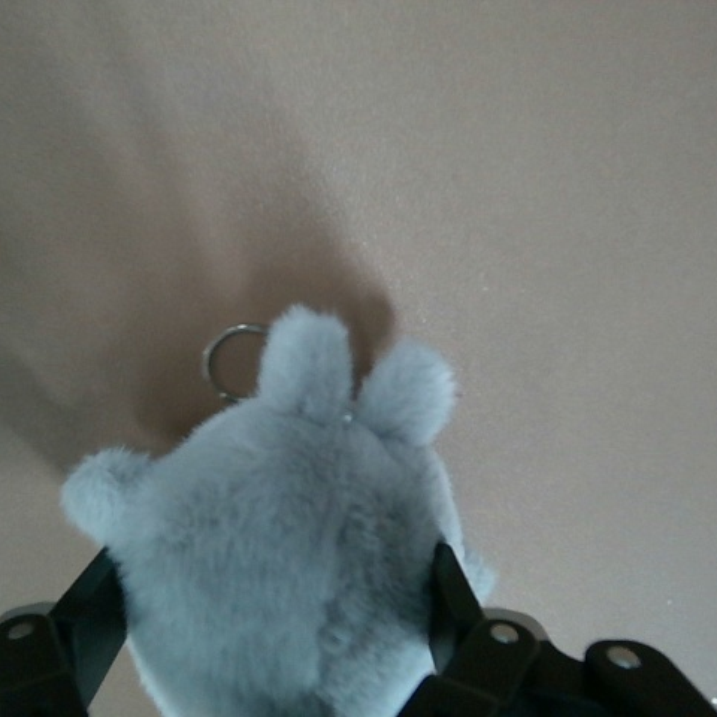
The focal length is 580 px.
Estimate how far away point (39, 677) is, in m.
0.094
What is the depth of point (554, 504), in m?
0.197
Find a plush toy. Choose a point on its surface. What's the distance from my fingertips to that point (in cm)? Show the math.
Where the fingertips would meet: at (277, 583), depth ~ 16.4 cm
Plush toy: at (280, 523), depth ~ 12.8 cm
Forward = object depth - fingertip depth = 12.8 - 16.4 = -3.6 cm
Right of the fingertips ~ 0.3 cm
Down from the fingertips ~ -2.7 cm
Total distance = sqrt(forward**2 + right**2 + down**2) = sqrt((-3.6)**2 + 0.3**2 + (-2.7)**2) = 4.5 cm
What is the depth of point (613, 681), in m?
0.095
